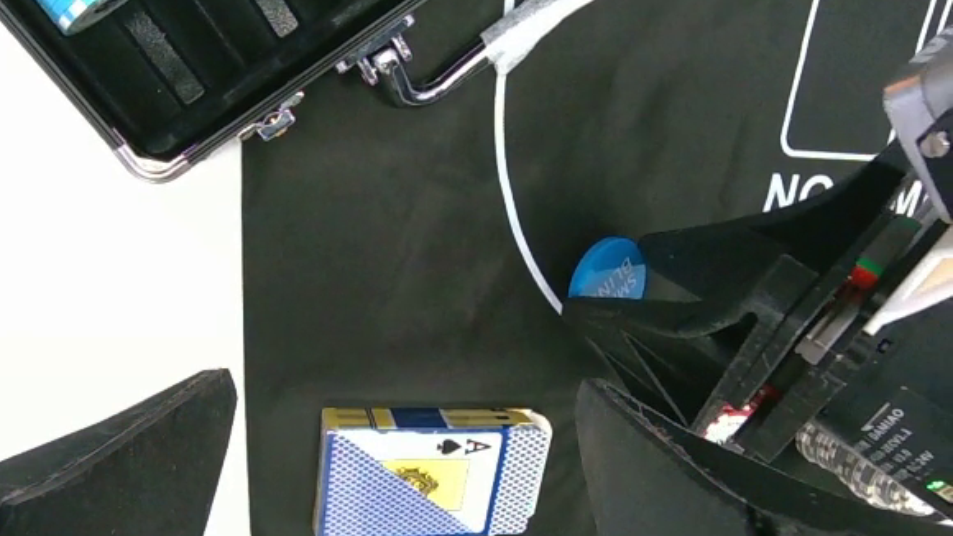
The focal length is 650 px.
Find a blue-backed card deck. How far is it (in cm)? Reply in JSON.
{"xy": [406, 474], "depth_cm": 31.5}
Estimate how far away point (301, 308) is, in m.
0.294
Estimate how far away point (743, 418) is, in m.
0.225
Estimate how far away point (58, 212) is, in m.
0.255
